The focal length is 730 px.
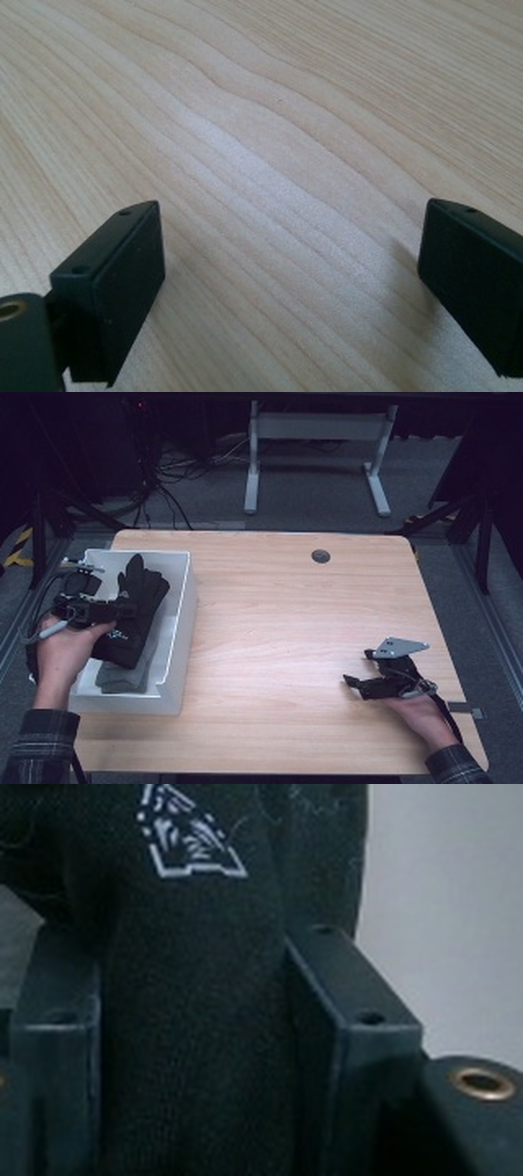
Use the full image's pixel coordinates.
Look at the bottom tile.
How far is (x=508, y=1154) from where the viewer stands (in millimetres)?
70

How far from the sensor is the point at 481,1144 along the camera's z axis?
0.07 metres

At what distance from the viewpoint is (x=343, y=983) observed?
0.09 m

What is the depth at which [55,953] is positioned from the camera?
0.10 meters

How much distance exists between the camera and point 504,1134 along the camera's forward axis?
0.241ft

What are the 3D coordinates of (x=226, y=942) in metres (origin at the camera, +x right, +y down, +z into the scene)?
(-0.005, -0.005, 0.095)

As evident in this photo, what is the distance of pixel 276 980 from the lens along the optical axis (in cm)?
9.7

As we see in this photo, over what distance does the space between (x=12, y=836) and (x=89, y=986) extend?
2.8cm

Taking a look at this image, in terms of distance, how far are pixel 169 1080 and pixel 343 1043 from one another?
0.070 feet

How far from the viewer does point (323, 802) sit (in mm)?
124

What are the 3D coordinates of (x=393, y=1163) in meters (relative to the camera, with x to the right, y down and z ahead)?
(0.014, 0.021, 0.086)

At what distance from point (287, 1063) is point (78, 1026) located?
2.8 centimetres

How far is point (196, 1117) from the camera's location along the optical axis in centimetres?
8.8

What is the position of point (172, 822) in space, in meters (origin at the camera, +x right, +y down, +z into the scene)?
(-0.012, -0.021, 0.098)

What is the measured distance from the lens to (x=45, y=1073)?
80mm
